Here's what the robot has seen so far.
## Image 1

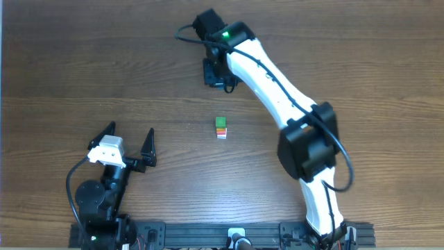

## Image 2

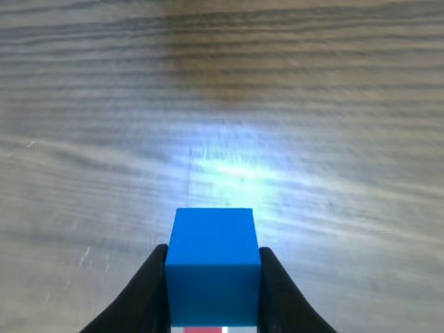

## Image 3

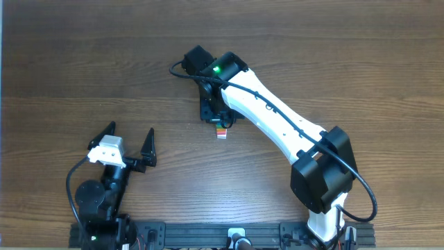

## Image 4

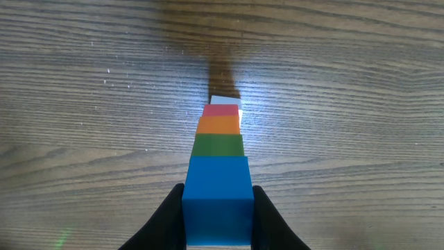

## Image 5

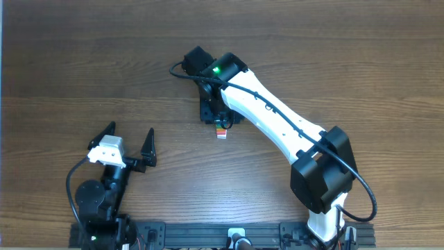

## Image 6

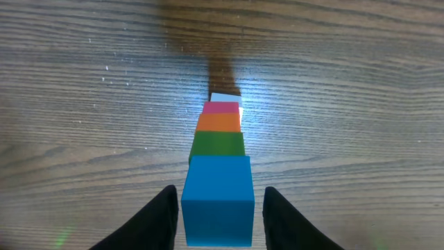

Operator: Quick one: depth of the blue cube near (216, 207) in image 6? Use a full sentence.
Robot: The distance from the camera to the blue cube near (216, 207) in image 6 is 3.1 inches.
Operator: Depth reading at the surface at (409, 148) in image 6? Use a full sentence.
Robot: Measured from the camera, the surface at (409, 148) in image 6 is 8.5 inches away.
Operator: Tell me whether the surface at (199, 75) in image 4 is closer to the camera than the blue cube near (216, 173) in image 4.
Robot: no
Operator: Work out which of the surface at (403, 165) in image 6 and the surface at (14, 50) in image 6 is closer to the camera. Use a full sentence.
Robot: Measured from the camera, the closer of the surface at (403, 165) in image 6 and the surface at (14, 50) in image 6 is the surface at (14, 50) in image 6.
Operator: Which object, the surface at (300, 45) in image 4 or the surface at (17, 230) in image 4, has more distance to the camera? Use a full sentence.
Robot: For the surface at (300, 45) in image 4 versus the surface at (17, 230) in image 4, the deeper object is the surface at (17, 230) in image 4.
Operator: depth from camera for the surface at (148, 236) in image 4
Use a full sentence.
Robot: The depth of the surface at (148, 236) in image 4 is 2.4 inches.
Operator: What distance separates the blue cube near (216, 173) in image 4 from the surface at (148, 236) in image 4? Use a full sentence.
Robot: The Euclidean distance from the blue cube near (216, 173) in image 4 to the surface at (148, 236) in image 4 measures 1.4 inches.
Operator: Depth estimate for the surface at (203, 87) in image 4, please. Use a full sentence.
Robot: Relative to the camera, the surface at (203, 87) in image 4 sits at a depth of 7.7 inches.
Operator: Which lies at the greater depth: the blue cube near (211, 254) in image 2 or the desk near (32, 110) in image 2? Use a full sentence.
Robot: Comparing the desk near (32, 110) in image 2 and the blue cube near (211, 254) in image 2, the more distant object is the desk.
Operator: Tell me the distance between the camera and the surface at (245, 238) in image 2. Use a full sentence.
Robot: The surface at (245, 238) in image 2 sits 3.4 inches from the camera.
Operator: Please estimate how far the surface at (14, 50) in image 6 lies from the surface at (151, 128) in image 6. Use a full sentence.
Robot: A straight line from the surface at (14, 50) in image 6 to the surface at (151, 128) in image 6 would be 4.8 inches long.
